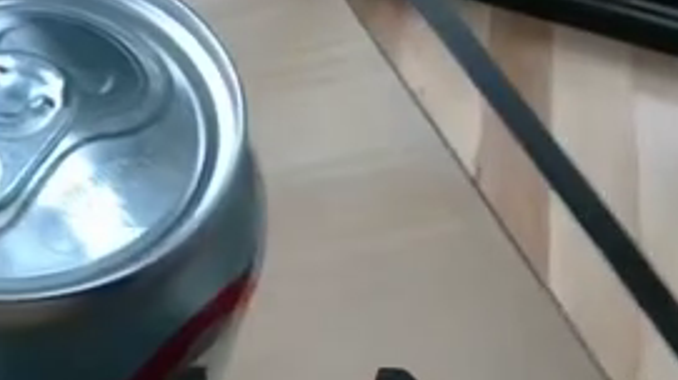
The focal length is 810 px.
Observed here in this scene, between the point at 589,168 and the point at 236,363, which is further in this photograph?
the point at 589,168

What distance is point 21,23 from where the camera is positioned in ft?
0.345

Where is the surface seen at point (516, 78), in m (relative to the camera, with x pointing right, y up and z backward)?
(0.109, 0.069, -0.566)

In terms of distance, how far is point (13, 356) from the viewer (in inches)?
3.35

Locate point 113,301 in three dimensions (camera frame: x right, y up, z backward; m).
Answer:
(-0.025, -0.012, -0.087)

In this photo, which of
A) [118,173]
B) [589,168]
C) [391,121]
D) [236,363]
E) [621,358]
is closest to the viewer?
[118,173]

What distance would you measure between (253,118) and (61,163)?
0.180 m

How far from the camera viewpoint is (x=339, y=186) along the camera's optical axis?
264 mm

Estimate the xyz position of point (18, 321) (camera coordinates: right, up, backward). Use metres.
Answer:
(-0.035, -0.014, -0.083)

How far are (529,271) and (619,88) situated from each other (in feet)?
1.169

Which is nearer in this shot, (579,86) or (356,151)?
(356,151)

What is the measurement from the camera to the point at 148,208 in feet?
0.307

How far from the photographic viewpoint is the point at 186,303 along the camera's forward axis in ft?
0.315

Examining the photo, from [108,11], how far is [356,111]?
182 mm

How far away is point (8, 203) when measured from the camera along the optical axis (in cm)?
8.9

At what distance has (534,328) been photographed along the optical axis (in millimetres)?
250

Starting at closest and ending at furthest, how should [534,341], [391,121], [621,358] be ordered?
[534,341], [391,121], [621,358]

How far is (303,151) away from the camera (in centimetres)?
27.0

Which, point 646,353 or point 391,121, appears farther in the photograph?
point 646,353

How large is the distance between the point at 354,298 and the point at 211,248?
5.72 inches

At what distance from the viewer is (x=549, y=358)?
24.5 cm
